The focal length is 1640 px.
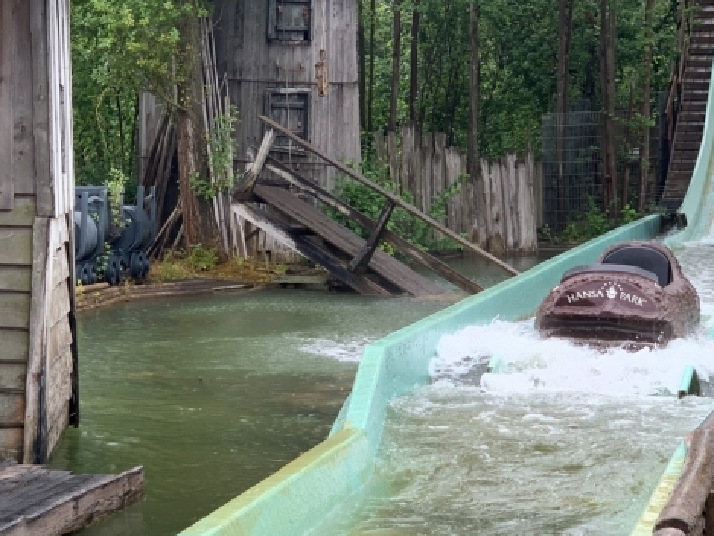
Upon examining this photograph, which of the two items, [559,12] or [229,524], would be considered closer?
[229,524]

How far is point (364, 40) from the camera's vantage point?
121 ft

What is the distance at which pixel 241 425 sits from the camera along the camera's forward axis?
13.5 metres

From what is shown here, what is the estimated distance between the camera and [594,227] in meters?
27.4

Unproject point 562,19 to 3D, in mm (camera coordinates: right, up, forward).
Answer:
(3428, 4177, 28018)

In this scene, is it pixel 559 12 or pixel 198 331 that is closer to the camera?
pixel 198 331

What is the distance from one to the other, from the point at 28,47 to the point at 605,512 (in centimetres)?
494

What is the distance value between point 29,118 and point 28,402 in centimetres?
197

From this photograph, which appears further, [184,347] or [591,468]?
[184,347]

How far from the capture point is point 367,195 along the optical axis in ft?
84.5

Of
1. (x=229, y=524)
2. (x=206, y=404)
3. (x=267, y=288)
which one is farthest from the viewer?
(x=267, y=288)

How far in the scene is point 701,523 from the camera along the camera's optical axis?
9.56 metres

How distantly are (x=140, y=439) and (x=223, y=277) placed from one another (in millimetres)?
10570

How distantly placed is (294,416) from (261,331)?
5.26 meters

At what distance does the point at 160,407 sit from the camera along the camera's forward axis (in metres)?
14.3

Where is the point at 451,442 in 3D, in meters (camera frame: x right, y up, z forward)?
(0.68, -1.27, 12.01)

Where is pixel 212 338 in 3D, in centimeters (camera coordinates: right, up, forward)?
(-163, -80, 1844)

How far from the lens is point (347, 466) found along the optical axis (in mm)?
10827

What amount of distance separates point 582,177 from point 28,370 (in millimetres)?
18999

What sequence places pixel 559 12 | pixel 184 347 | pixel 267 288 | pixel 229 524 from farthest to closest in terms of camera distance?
pixel 559 12
pixel 267 288
pixel 184 347
pixel 229 524

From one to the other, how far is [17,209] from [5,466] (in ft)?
5.91

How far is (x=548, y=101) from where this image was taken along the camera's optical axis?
31.4 m

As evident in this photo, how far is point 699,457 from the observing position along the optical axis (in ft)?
34.2
